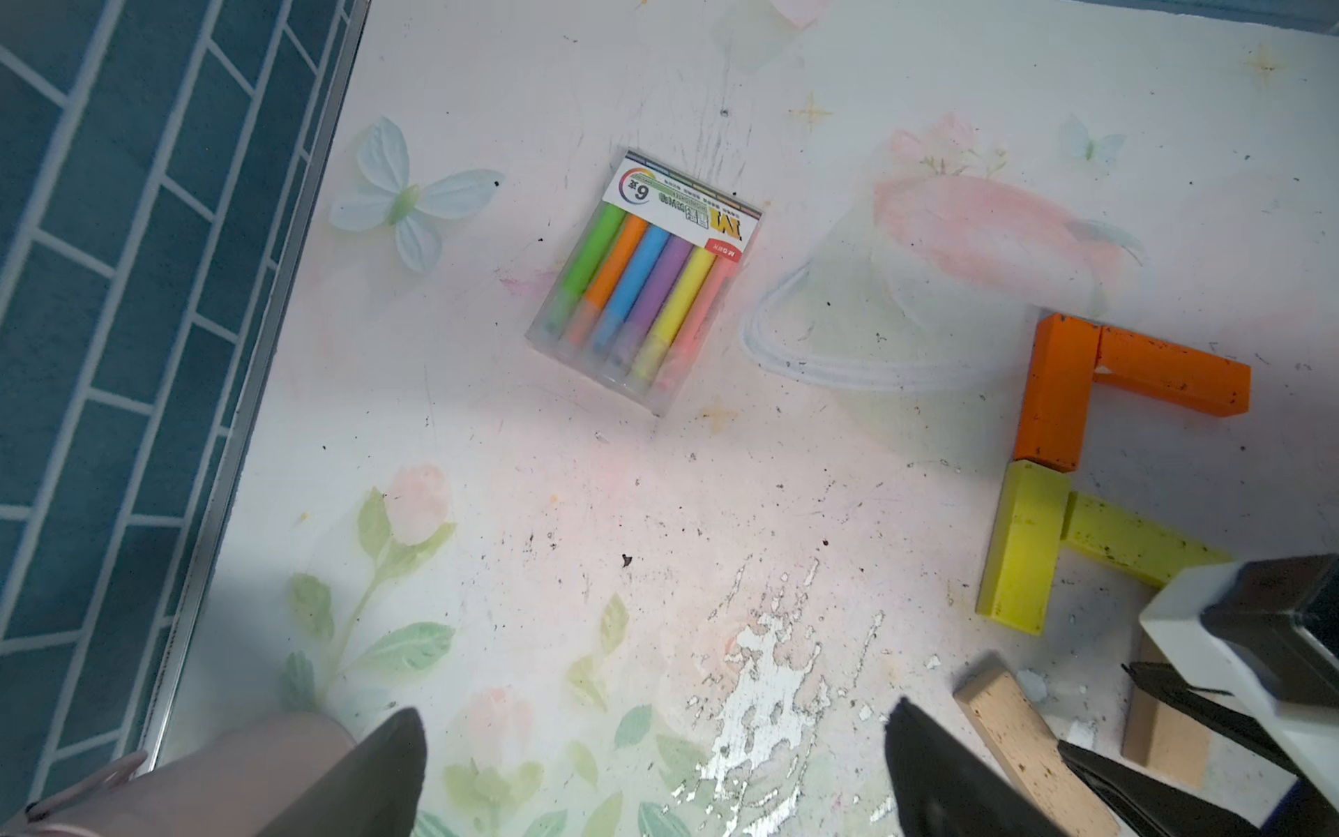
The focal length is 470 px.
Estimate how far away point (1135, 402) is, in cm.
29.9
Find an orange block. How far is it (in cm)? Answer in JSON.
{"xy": [1174, 373], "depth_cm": 28.8}
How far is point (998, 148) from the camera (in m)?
0.330
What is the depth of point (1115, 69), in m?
0.342
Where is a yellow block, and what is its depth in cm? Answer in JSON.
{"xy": [1029, 518], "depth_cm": 27.3}
